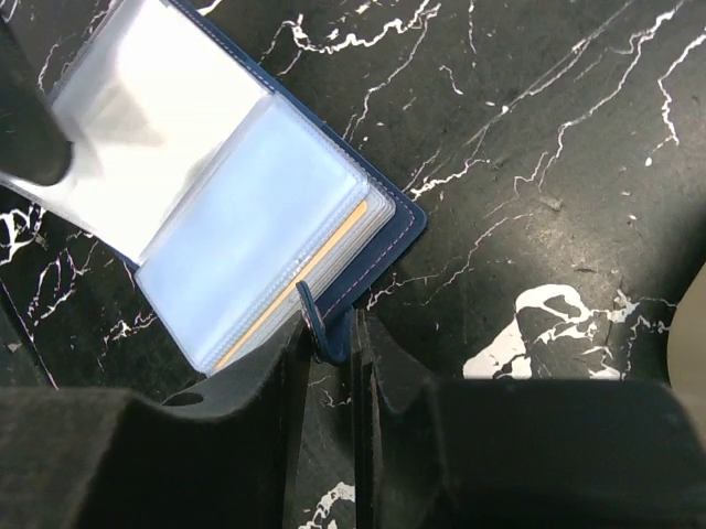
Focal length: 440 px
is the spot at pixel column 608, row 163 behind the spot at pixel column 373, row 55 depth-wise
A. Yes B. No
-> B.
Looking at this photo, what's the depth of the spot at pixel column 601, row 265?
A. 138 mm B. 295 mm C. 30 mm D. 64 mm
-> A.
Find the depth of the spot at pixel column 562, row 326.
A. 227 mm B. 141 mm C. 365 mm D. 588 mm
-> B.
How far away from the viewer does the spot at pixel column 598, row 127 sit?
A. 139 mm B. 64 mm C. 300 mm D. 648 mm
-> A.
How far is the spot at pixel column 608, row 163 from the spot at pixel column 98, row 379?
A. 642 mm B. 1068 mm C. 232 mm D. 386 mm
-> C.
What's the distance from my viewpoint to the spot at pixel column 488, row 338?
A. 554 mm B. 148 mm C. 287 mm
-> B.
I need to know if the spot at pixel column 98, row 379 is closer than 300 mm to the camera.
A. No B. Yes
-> B.
